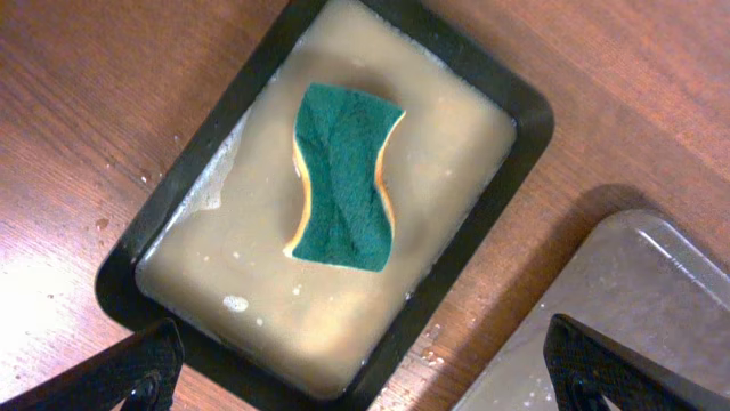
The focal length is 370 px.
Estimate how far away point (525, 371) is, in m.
0.288
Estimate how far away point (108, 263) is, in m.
0.221
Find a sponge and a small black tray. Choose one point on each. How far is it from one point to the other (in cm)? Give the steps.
Sponge: at (348, 120), depth ≈ 23.7 cm
Small black tray: at (244, 378), depth ≈ 24.8 cm
Offset in the image plane ≈ 18.5 cm
Depth offset = 24.8 − 23.7 = 1.1 cm
Distance = √(offset in the image plane² + depth offset²) = √(18.5² + 1.1²) = 18.5 cm
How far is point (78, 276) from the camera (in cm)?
25.6
